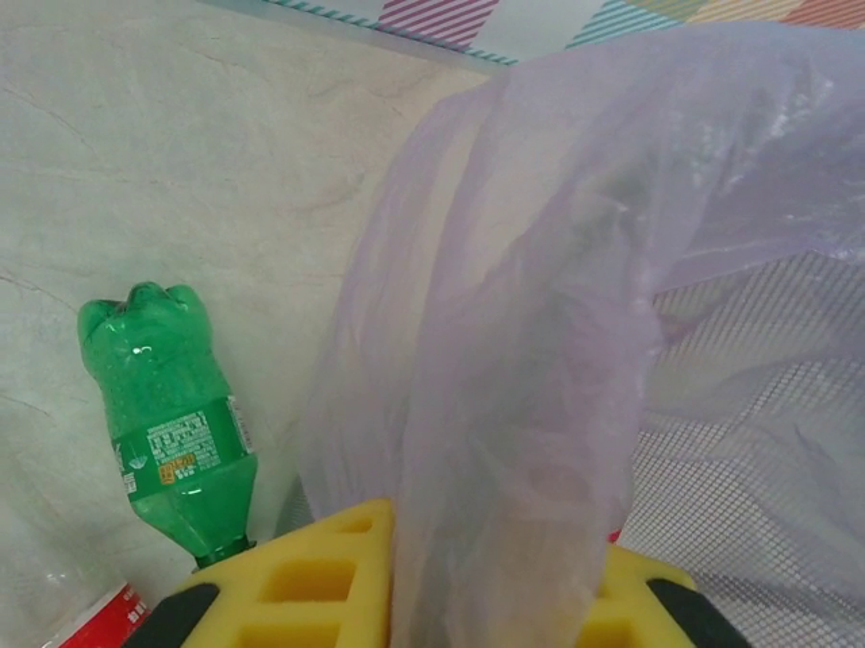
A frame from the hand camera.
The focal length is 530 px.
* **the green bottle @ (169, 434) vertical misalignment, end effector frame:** 8.1 cm down
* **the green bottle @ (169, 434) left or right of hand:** Left
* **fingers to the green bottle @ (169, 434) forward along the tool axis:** 13.1 cm
